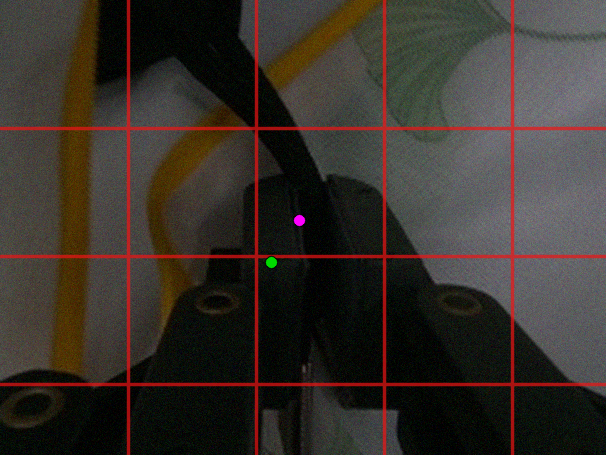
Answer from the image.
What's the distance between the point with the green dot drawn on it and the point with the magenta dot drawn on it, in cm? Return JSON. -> {"estimate_cm": 1.5}
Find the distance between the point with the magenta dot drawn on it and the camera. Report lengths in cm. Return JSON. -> {"estimate_cm": 9.1}
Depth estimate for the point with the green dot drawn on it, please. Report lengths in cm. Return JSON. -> {"estimate_cm": 7.8}
